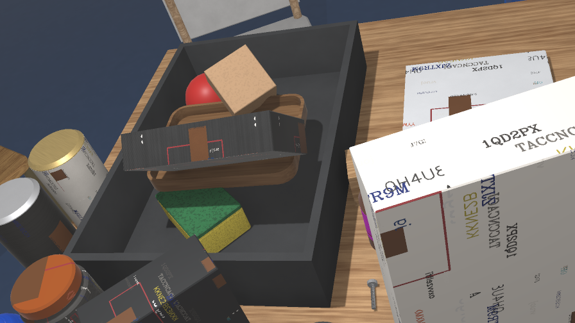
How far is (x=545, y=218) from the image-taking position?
336 millimetres

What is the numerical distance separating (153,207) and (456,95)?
0.390 m

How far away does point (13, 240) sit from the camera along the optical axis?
1.874 feet

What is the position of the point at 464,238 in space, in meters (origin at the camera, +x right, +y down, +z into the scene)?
(0.105, 0.045, 0.335)

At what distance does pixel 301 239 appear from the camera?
1.942ft

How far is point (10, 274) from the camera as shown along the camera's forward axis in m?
2.060

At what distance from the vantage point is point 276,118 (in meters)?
0.528

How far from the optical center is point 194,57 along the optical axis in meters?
0.821

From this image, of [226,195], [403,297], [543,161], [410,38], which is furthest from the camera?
[410,38]

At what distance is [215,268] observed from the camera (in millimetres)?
374

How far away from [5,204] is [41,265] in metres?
0.103

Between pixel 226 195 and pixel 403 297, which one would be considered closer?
pixel 403 297

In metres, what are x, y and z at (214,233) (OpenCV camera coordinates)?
(-0.077, 0.075, 0.591)

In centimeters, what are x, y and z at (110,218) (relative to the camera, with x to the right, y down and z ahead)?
(-19.7, 6.4, 62.7)

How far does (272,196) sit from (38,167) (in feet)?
0.836

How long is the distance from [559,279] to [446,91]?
13.47 inches

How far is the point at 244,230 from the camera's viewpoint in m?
0.616

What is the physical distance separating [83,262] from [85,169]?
0.116 m

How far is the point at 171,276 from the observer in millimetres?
379

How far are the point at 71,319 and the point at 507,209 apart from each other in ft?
1.206

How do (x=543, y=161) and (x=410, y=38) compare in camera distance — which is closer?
(x=543, y=161)

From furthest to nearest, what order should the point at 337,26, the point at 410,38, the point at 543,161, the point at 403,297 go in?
1. the point at 410,38
2. the point at 337,26
3. the point at 403,297
4. the point at 543,161
